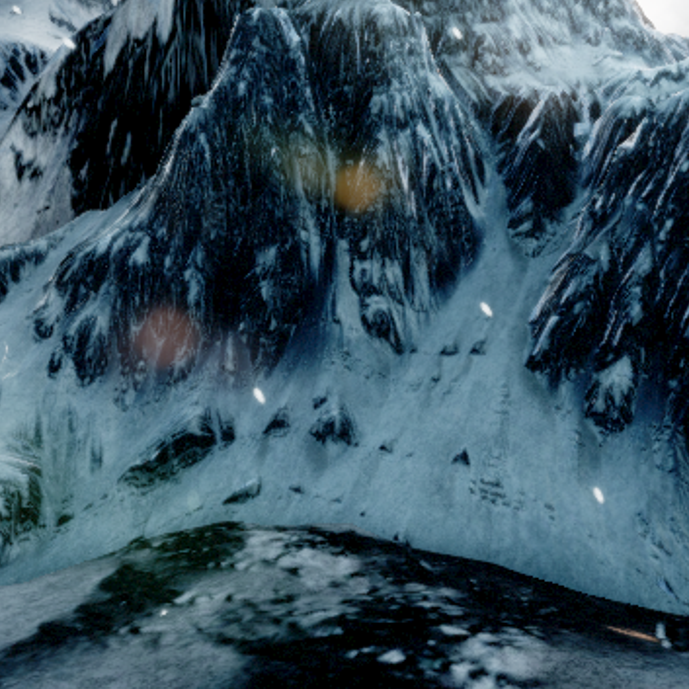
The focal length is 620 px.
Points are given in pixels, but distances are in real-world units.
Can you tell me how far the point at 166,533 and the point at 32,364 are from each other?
174 centimetres

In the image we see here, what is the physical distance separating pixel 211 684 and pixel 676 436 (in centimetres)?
243

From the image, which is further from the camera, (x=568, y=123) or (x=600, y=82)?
(x=600, y=82)

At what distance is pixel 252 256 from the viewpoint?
14.7 ft

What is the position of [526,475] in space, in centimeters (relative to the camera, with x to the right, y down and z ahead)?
(86, 60, 330)

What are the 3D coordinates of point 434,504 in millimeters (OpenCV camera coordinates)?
(409, 739, 3225)

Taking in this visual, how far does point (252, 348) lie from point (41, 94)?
4.12 metres

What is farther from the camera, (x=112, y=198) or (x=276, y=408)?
(x=112, y=198)

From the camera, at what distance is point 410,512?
3203 mm

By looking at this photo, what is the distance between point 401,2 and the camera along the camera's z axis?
257 inches

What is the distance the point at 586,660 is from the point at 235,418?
8.09 feet

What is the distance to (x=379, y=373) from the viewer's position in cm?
405

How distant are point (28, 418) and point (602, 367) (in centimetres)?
337

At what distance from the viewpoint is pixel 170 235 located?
4532 millimetres

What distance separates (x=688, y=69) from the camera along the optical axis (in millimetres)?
5090

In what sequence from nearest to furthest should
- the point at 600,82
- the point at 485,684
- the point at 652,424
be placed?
the point at 485,684 < the point at 652,424 < the point at 600,82

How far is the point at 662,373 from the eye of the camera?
3472 millimetres

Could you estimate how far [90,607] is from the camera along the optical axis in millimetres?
2587

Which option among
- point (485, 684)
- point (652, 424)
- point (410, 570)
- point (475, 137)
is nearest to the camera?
point (485, 684)

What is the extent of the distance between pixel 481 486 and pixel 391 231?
1975 millimetres

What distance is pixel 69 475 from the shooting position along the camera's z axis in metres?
3.57

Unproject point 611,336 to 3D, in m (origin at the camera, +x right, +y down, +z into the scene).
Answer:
(1.44, -0.08, 3.65)

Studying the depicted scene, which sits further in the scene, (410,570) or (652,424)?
(652,424)
